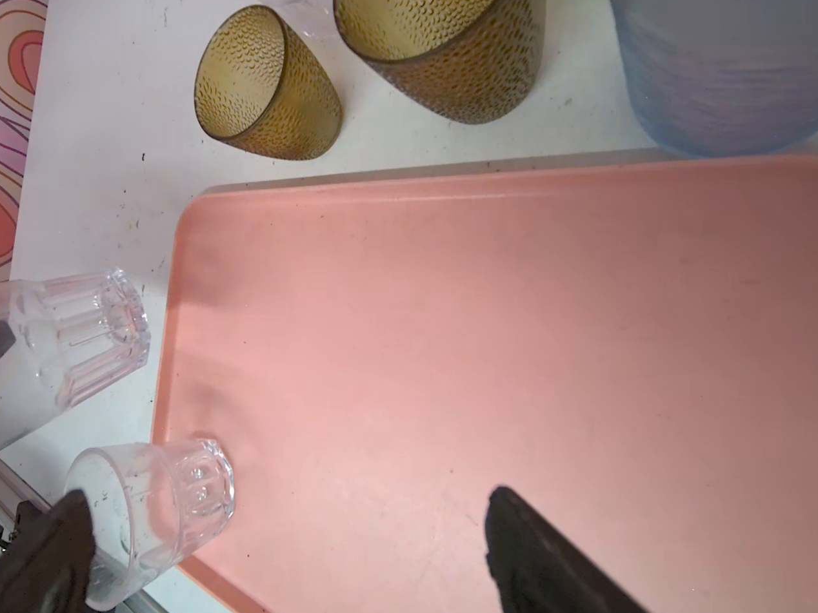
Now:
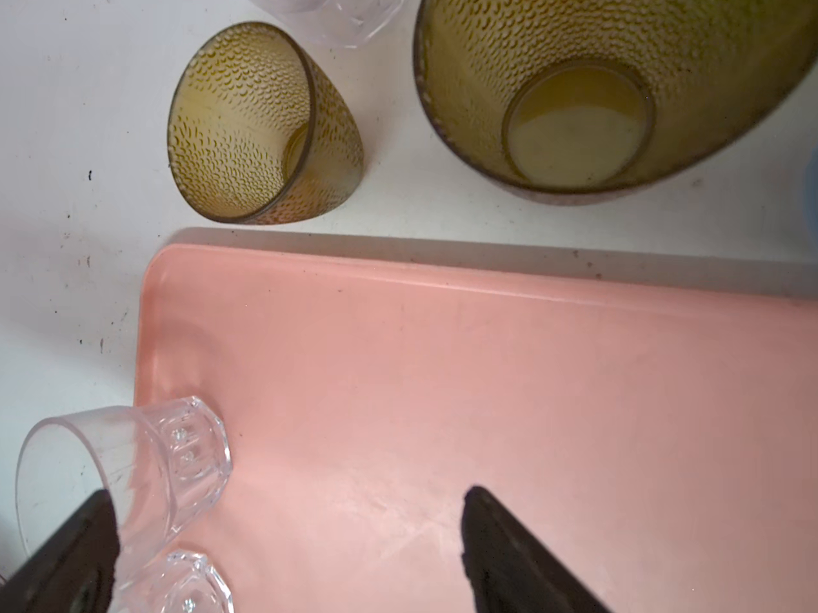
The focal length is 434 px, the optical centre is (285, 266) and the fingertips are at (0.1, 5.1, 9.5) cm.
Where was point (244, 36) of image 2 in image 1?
[248, 17]
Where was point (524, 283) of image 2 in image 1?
[448, 185]
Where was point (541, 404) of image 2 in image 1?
[464, 279]
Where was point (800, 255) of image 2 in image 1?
[636, 143]
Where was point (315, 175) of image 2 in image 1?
[294, 110]
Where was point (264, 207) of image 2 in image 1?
[252, 126]
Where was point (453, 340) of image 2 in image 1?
[402, 240]
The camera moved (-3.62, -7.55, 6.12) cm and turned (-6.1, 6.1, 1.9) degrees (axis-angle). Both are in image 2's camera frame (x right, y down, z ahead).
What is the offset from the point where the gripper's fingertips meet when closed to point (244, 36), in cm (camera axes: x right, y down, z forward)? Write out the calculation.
Match in image 1: (248, 17)
Lens distortion: small, but non-square pixels can throw off triangulation
Depth by eye ≈ 17.0 cm
Right of the camera ≈ -1.6 cm
Down from the camera ≈ -8.4 cm
From the fingertips = (right, down, depth) - fingertips = (-1.6, -8.4, 17.0) - (0.1, 5.1, 9.5) = (-1.7, -13.5, 7.5) cm
Between the fingers? no
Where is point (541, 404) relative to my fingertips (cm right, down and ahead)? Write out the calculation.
Match in image 1: (464, 279)
Lens distortion: small
Corrected for the turn = (464, 279) rotated by (6.1, -6.1, -1.9) degrees = (412, 228)
Parallax in y = 228 - 404 = -176 px
Pixels from centre = 228 - 266 = -38 px
Depth = (focal length × move down - pixels from centre × move ahead) / parallax = (434 × (-7.55) - (-38) × 6.12) / (-176) = (-3276.7 - (-232.56)) / (-176) = -3044.14 / (-176) = 17.3 cm
Right of the camera ≈ 10.2 cm
Down from the camera ≈ 5.2 cm
From the fingertips = (right, down, depth) - fingertips = (10.2, 5.2, 17.3) - (0.1, 5.1, 9.5) = (10.1, 0.1, 7.8) cm
Between the fingers? no
